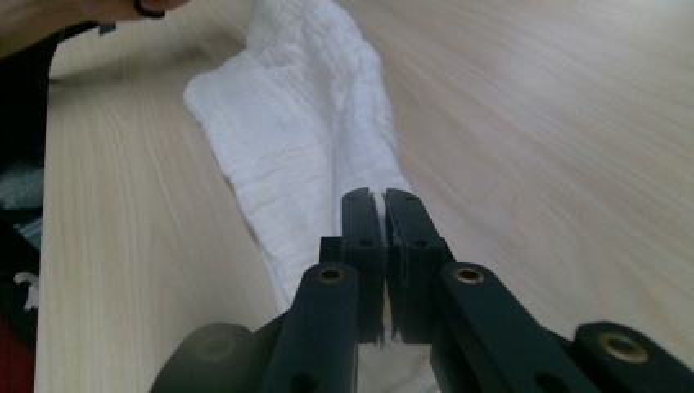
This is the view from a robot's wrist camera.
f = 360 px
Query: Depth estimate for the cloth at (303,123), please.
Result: 0.248 metres
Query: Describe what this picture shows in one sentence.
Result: A black robot gripper is positioned over a white cloth on a light wood-grain table, with part of a person's hand visible at the top left.
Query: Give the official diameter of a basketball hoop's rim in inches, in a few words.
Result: 18 inches
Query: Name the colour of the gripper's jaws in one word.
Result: Black
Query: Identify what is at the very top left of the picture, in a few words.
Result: Part of a person's hand and arm
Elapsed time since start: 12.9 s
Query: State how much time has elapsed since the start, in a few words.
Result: 12.9 seconds
